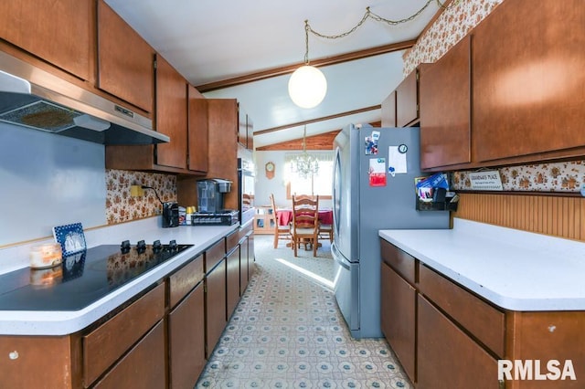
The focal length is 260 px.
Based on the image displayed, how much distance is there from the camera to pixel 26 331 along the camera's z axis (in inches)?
26.9

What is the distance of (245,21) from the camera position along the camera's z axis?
2002 millimetres

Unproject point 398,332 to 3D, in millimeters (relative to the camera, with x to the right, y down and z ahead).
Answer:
(660, 866, 1642)

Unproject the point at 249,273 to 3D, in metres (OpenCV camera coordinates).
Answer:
(-0.50, 0.94, 3.12)

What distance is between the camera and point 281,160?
23.4 feet

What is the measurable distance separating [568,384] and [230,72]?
3174 millimetres

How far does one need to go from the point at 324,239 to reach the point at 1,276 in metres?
4.99

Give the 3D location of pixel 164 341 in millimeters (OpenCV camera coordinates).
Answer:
(-566, 651, 1165)

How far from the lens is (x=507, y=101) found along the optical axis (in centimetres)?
114

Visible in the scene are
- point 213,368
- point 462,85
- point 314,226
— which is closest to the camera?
point 462,85

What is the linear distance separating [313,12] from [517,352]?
2.37 metres

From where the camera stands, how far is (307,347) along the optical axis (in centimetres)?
195

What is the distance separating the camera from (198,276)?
60.2 inches

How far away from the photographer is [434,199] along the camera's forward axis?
1.97 metres

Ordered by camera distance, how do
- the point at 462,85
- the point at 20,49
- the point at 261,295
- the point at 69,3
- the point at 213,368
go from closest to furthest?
1. the point at 20,49
2. the point at 69,3
3. the point at 462,85
4. the point at 213,368
5. the point at 261,295

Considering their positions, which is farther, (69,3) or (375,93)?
(375,93)

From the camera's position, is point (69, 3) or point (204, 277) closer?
point (69, 3)

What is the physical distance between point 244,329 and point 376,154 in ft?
5.86

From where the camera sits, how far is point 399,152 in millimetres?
1999

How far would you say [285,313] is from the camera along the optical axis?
2465 mm

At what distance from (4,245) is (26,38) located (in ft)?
2.75

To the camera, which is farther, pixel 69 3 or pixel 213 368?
pixel 213 368

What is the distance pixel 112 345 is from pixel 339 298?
1980 millimetres
